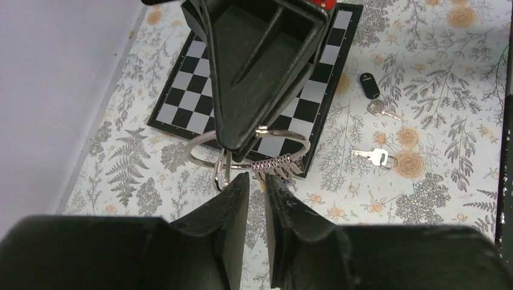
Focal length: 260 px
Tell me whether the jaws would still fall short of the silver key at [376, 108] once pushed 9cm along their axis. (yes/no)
Yes
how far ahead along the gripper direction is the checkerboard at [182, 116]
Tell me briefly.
Roughly 27.1cm ahead of the tips.
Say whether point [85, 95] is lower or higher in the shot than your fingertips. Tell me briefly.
Point [85, 95] is higher in the shot.
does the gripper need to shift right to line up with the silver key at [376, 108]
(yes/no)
Yes
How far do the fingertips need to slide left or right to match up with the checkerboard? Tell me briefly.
13.7cm left, approximately.
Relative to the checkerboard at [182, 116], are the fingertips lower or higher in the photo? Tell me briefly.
In the photo, the fingertips appear lower than the checkerboard at [182, 116].
